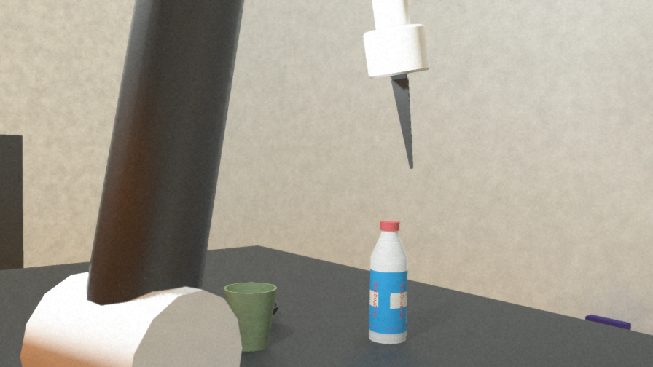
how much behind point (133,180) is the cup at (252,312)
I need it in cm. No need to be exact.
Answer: 45 cm
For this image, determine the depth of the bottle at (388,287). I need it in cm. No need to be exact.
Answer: 95 cm
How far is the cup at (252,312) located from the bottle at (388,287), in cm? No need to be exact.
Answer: 21 cm
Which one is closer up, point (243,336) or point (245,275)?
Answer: Point (243,336)
